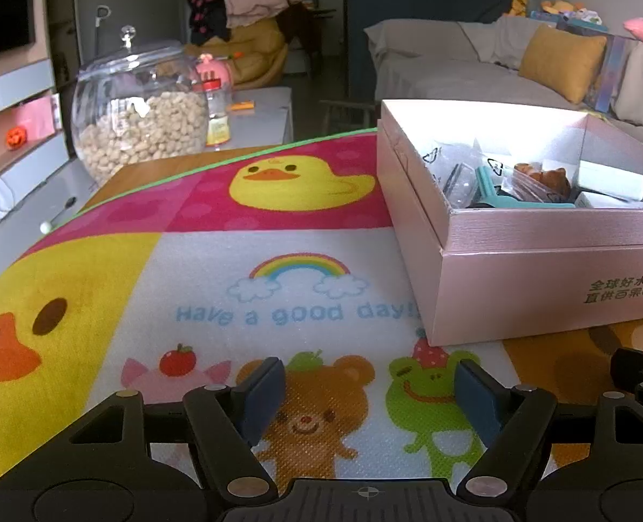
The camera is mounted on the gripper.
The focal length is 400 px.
I'd like to know which is nearer the camera: pixel (124, 112) or pixel (251, 91).
[A] pixel (251, 91) [B] pixel (124, 112)
Answer:
B
Need depth of pixel (623, 226) from the camera.
[A] 29.1 centimetres [B] 13.9 centimetres [C] 127.3 centimetres [D] 60.8 centimetres
Answer:
B
Looking at this photo, what's the depth of pixel (306, 372)?
[A] 17.0 centimetres [B] 36.6 centimetres [C] 7.9 centimetres [D] 79.0 centimetres
Answer:
A
depth of pixel (119, 74)
[A] 59.6 centimetres [B] 119.0 centimetres
Answer:
A
Compared with pixel (71, 212), is pixel (364, 39) closer to the camera?
[A] Yes [B] No
Answer:
B
